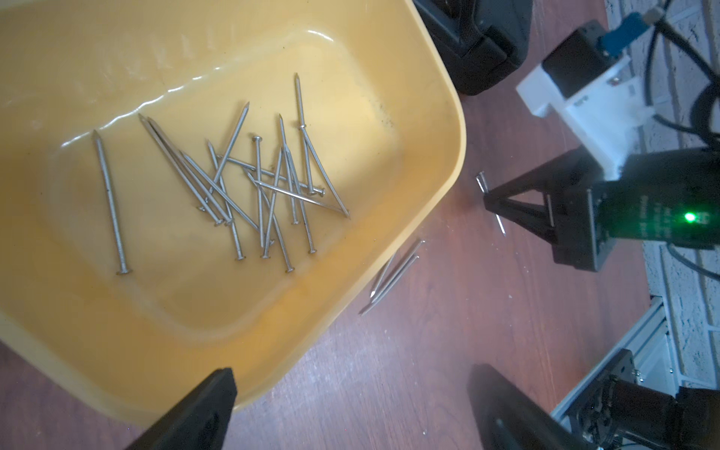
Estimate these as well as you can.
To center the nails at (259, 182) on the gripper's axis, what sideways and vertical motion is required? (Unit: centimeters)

Move the gripper 6.5 centimeters to the left and 3.8 centimeters up.

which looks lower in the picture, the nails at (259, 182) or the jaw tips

In the picture, the jaw tips appear lower than the nails at (259, 182).

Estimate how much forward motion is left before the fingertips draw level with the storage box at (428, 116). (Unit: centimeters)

Estimated 15.1 centimeters.

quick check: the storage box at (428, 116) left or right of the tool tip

For the storage box at (428, 116), it's right.

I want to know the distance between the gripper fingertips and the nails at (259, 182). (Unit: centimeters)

Something like 12.9 centimeters.

